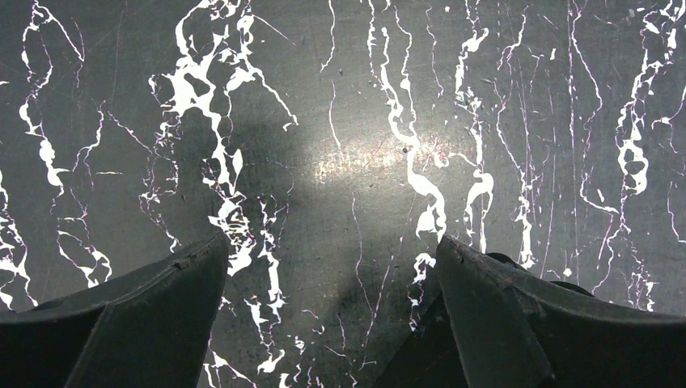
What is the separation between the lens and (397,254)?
252 millimetres

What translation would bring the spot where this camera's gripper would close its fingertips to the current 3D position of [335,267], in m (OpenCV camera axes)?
(0.001, 0.031, 0.097)

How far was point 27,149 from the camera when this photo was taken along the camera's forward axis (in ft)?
0.700

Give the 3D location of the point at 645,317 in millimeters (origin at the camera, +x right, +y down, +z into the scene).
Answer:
(57, 22, 64)

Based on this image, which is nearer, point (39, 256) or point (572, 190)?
point (39, 256)

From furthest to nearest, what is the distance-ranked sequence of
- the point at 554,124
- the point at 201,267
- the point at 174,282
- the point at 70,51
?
the point at 554,124 > the point at 70,51 > the point at 201,267 > the point at 174,282

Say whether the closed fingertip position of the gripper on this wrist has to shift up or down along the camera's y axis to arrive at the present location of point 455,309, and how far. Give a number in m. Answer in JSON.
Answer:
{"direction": "down", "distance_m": 0.023}

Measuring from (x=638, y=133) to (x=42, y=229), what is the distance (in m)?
0.429

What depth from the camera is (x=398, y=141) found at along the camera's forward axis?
24.4 cm

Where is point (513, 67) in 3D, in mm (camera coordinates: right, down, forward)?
(127, -93, 249)

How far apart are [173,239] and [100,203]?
5.0cm

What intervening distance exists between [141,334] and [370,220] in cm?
18.1

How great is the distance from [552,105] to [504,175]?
0.063 meters

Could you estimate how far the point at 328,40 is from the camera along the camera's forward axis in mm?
231

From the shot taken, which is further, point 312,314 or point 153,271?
point 312,314

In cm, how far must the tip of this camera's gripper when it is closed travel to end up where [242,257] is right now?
11.0

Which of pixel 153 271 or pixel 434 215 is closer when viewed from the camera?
pixel 153 271

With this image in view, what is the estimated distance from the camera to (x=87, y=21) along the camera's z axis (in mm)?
211

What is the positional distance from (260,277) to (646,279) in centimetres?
30.8

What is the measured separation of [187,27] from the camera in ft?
0.718

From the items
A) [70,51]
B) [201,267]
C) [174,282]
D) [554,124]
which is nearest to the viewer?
[174,282]

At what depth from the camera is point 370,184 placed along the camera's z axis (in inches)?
9.60

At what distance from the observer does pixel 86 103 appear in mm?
215

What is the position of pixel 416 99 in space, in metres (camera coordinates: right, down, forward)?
(0.055, -0.068, 0.242)

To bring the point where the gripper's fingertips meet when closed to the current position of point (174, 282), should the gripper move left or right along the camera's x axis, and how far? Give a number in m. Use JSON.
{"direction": "left", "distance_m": 0.043}

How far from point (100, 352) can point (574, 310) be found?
94mm

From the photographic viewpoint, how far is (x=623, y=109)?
263 mm
